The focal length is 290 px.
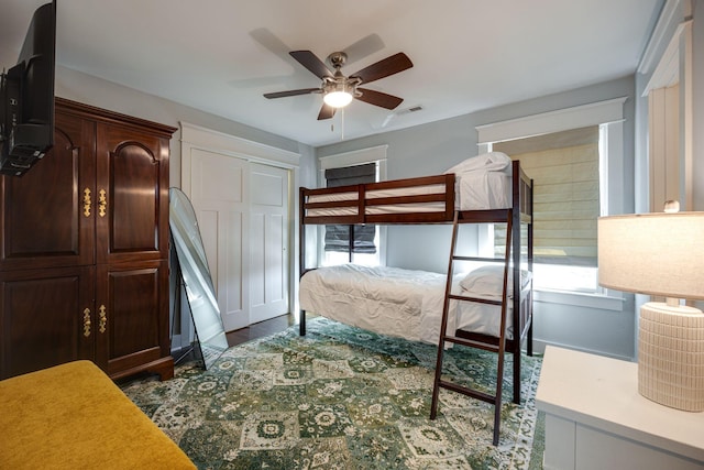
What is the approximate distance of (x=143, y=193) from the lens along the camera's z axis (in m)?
2.31

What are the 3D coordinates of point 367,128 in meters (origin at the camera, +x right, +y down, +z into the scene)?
(0.22, -1.46, 4.01)

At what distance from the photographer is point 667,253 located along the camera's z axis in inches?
37.1

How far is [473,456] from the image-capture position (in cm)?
165

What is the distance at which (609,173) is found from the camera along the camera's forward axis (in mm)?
2717

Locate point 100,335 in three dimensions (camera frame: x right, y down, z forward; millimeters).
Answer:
(-1796, 715, 2096)

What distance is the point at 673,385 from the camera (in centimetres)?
98

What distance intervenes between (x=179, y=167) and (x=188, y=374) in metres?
2.11

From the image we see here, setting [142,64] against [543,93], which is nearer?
[142,64]

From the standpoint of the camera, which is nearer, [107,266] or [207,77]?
[107,266]

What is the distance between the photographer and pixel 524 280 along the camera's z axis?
2.50 metres

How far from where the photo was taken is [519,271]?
7.03 feet

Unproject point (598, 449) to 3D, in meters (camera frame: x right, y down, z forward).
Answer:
(0.79, 0.69, 0.94)

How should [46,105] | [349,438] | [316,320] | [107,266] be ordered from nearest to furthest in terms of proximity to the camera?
[46,105], [349,438], [107,266], [316,320]

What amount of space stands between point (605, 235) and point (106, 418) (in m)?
1.89

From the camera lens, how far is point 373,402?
7.04ft

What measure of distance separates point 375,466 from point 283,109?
3305mm

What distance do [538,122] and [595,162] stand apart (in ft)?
2.15

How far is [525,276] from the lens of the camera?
2562 mm

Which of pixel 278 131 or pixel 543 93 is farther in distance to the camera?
pixel 278 131

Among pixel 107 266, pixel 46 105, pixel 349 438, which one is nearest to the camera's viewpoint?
pixel 46 105

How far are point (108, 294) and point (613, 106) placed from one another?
4503mm

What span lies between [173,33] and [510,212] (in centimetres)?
265
